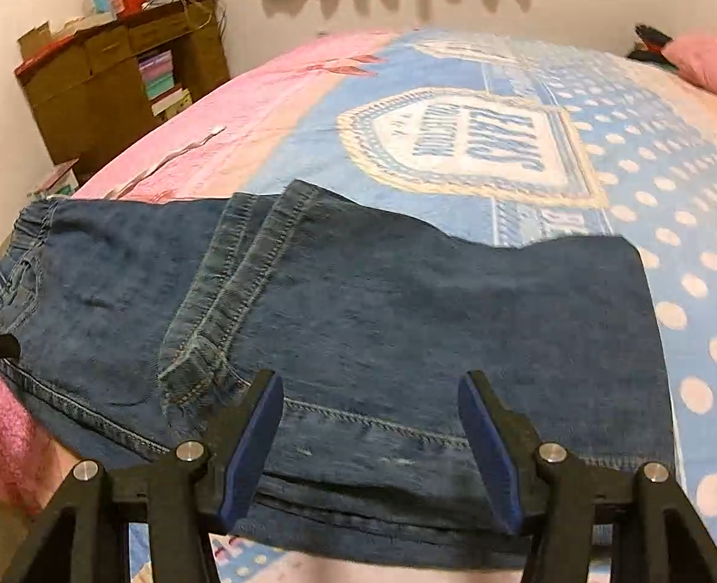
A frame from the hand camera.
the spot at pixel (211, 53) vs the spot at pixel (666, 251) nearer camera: spot at pixel (666, 251)
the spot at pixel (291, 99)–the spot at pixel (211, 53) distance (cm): 195.2
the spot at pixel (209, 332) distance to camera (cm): 21.4
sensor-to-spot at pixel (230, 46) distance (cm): 192.5
